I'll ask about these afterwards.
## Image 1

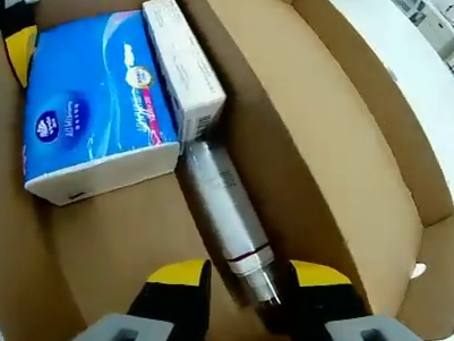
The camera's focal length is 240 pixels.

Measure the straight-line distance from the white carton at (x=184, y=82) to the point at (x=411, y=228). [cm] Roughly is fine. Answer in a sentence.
The straight-line distance between the white carton at (x=184, y=82) and the point at (x=411, y=228) is 20 cm.
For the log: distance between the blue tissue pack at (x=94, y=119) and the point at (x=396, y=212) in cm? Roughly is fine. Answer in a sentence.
From the blue tissue pack at (x=94, y=119) to the point at (x=396, y=212) it is 20 cm.
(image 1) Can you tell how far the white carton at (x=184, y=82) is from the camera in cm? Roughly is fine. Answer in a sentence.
The range from the camera to the white carton at (x=184, y=82) is 13 cm.
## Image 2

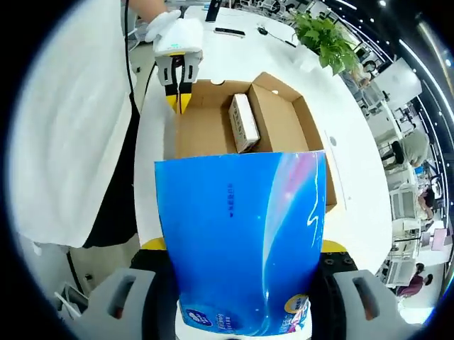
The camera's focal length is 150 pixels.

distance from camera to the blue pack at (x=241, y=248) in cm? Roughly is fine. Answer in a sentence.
The blue pack at (x=241, y=248) has a depth from the camera of 6 cm.
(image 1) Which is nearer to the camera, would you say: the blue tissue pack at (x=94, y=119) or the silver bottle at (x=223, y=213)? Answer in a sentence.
The blue tissue pack at (x=94, y=119) and the silver bottle at (x=223, y=213) differ in depth, and the closer of them is the blue tissue pack.
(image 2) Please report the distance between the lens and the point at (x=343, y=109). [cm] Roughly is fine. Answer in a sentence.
The point at (x=343, y=109) is at a depth of 58 cm.
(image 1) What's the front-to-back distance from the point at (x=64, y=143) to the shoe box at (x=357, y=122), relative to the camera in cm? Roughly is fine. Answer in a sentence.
Relative to the point at (x=64, y=143), the shoe box at (x=357, y=122) is further back by 5 cm.
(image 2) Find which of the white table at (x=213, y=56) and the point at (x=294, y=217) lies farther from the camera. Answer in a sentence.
Depth comparison of the white table at (x=213, y=56) and the point at (x=294, y=217): the farther is the white table at (x=213, y=56).
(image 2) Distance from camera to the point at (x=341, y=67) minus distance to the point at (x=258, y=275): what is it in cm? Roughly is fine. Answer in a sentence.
Measured from the camera, the point at (x=341, y=67) sits behind the point at (x=258, y=275) by 37 cm.
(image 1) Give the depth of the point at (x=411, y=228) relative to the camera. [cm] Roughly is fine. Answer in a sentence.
The point at (x=411, y=228) has a depth from the camera of 15 cm.
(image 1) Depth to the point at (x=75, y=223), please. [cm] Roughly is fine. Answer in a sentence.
The z-distance from the camera to the point at (x=75, y=223) is 14 cm.
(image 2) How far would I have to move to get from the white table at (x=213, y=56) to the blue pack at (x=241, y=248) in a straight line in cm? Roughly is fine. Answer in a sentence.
From the white table at (x=213, y=56) to the blue pack at (x=241, y=248) it is 56 cm.
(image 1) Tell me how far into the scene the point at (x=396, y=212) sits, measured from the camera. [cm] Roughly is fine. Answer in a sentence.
The distance between the lens and the point at (x=396, y=212) is 14 cm.
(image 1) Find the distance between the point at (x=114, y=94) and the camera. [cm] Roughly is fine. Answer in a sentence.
The depth of the point at (x=114, y=94) is 12 cm.
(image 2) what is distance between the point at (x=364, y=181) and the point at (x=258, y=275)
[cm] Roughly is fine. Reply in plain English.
Straight-line distance, the point at (x=364, y=181) to the point at (x=258, y=275): 68 cm.
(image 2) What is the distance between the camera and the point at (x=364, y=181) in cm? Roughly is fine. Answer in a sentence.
The range from the camera to the point at (x=364, y=181) is 47 cm.
